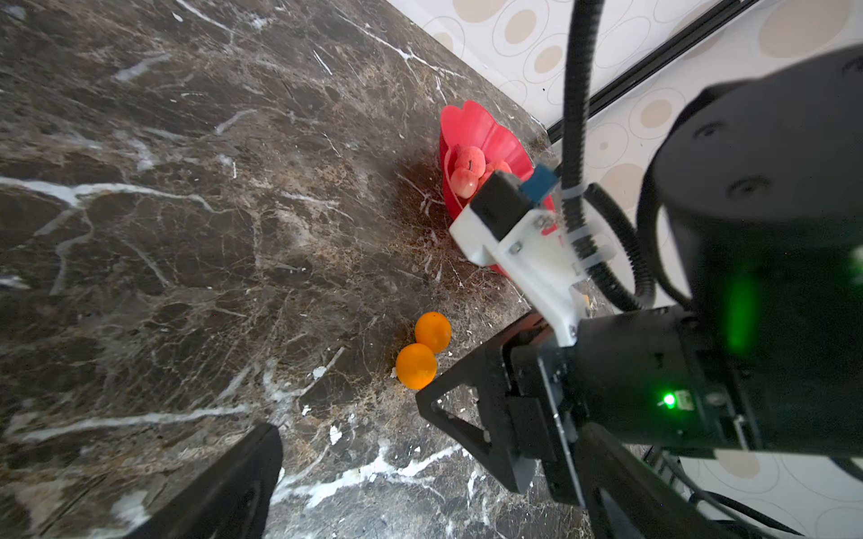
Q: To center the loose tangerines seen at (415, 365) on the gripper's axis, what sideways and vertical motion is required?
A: You'd move 0.9cm to the left and 7.8cm down.
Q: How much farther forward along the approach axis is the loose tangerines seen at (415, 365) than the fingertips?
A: Close to 11.3cm.
